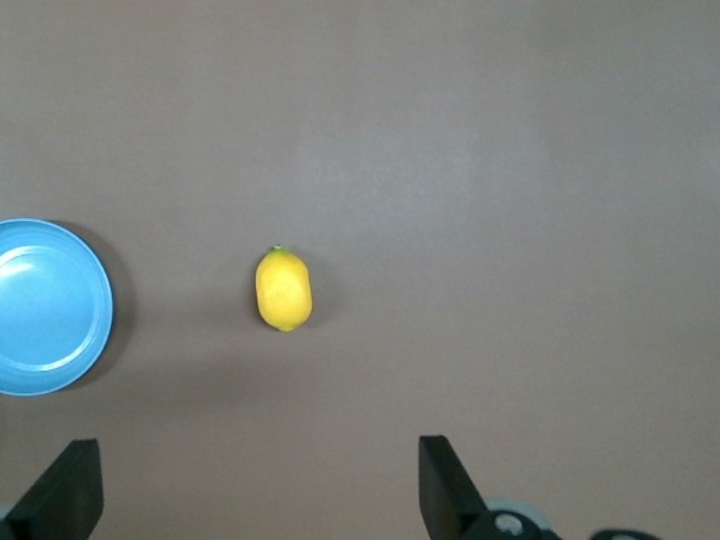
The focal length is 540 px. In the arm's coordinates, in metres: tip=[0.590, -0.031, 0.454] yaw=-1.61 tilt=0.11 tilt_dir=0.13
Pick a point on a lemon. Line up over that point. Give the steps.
Lemon: pixel (283, 288)
Going straight down, the gripper lands at: (290, 301)
Offset right in the image ≈ -0.008 m
Offset up in the image ≈ 0.014 m
Image right, in the arm's axes = (cos(yaw), sin(yaw)) = (cos(-1.61), sin(-1.61)) = (-0.039, -0.999)
Image up, in the arm's axes = (-sin(yaw), cos(yaw)) = (0.999, -0.039)
Move = offset right × image right + offset up × image up = -0.008 × (-0.039, -0.999) + 0.014 × (0.999, -0.039) = (0.014, 0.007) m
New position = tip + move = (0.590, -0.031) + (0.014, 0.007) = (0.604, -0.024) m
Distance to move = √(0.014² + 0.007²) = 0.016 m
Lined up before the move (within 0.02 m)? 0.016 < 0.02, so yes
